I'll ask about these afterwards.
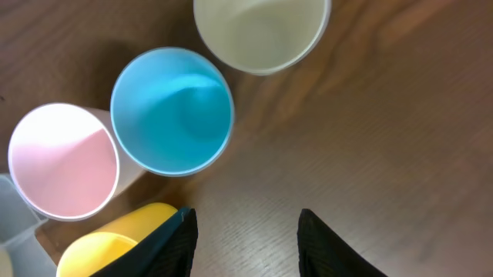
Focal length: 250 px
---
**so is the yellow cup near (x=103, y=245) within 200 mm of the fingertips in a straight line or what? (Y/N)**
Y

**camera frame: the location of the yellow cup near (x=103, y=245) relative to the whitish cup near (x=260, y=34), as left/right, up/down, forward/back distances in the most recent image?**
112 mm to the left, 167 mm down and 47 mm back

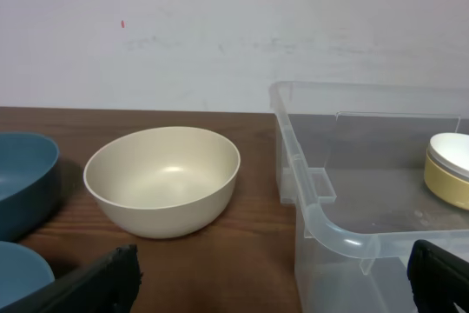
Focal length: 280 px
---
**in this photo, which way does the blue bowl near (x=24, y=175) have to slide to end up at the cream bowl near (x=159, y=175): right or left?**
right

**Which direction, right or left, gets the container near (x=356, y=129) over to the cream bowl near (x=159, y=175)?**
left

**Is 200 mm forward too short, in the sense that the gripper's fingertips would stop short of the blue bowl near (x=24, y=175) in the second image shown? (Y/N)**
Y

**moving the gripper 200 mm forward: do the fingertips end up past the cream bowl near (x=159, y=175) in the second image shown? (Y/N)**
N

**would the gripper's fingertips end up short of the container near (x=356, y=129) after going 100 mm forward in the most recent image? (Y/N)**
Y

